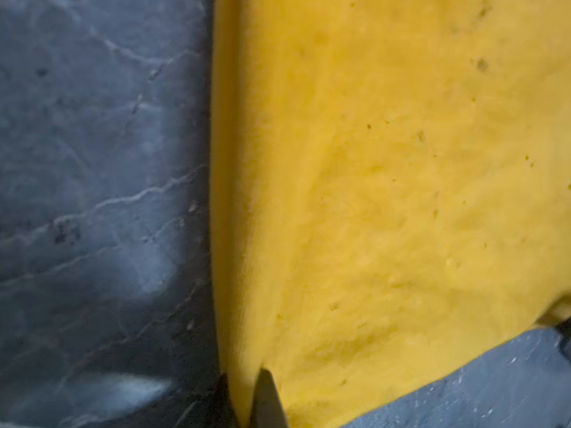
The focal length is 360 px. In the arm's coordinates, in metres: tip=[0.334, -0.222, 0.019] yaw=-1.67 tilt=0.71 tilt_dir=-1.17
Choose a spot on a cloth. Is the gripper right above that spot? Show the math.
Cloth: pixel (423, 109)
Spot straight below the gripper: (237, 389)
Error right in the image ≈ 0.050 m
Error up in the image ≈ 0.070 m
Image right, in the arm's axes = (cos(yaw), sin(yaw)) = (cos(-1.67), sin(-1.67)) = (-0.099, -0.995)
Image up, in the arm's axes = (-sin(yaw), cos(yaw)) = (0.995, -0.099)
Move = error right × image right + error up × image up = 0.050 × (-0.099, -0.995) + 0.070 × (0.995, -0.099) = (0.065, -0.057) m
Goal = tip + move = (0.334, -0.222) + (0.065, -0.057) = (0.399, -0.279) m
Length of the move = √(0.065² + (-0.057)²) = 0.086 m
Lined up (within 0.02 m)? 0.086 ≥ 0.02, so no
